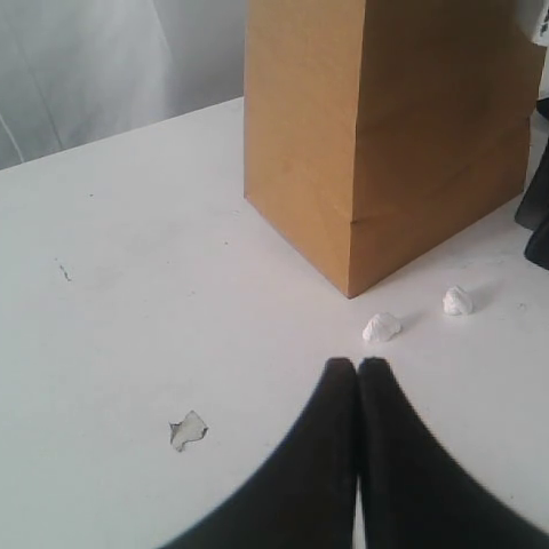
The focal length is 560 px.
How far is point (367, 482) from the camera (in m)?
0.079
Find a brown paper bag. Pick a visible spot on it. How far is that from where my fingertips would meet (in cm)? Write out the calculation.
Where the fingertips would meet: at (355, 399), depth ~ 12.0 cm
Brown paper bag: at (389, 108), depth ~ 34.2 cm
Forward = object depth - fingertip depth = 34.2 - 12.0 = 22.2 cm
Right of the fingertips ~ 2.4 cm
Down from the fingertips ~ -11.7 cm
Total distance = sqrt(forward**2 + right**2 + down**2) = sqrt(22.2**2 + 2.4**2 + (-11.7)**2) = 25.2 cm
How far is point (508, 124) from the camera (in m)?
0.435
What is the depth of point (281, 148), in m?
0.412
